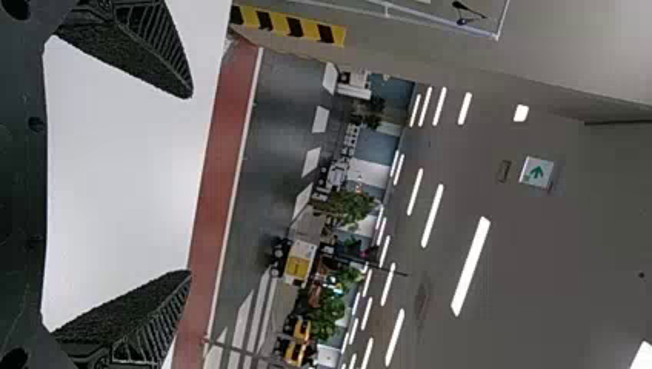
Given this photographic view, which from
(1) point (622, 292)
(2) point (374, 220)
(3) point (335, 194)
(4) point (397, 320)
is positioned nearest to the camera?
(1) point (622, 292)

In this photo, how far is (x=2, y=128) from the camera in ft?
0.342

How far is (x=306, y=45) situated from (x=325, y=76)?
459.2 cm

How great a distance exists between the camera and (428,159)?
26.755 feet

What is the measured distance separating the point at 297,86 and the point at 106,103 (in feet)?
14.753

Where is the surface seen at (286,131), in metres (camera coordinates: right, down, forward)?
(-0.554, -0.728, 4.697)

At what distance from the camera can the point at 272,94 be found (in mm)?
3687

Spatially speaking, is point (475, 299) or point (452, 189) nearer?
point (475, 299)

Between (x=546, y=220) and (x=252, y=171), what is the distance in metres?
2.847

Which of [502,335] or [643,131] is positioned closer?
[643,131]

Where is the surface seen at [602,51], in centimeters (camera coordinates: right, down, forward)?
(146.1, -69.8, 174.6)

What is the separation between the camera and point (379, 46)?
1917mm

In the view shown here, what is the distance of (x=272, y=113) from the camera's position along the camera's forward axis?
3.862m

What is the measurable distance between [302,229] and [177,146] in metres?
7.444

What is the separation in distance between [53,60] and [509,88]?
7.746 ft

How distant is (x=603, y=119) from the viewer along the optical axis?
2228 mm

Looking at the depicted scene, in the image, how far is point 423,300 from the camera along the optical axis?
219.22 inches

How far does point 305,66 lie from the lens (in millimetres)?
4817

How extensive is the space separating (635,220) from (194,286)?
3.192m

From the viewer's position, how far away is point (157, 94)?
0.406 metres

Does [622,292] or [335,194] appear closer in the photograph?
[622,292]

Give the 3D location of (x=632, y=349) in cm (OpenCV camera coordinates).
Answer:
(161.2, 87.8, 174.2)

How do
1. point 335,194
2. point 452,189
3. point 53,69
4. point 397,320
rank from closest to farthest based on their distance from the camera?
point 53,69 < point 452,189 < point 397,320 < point 335,194
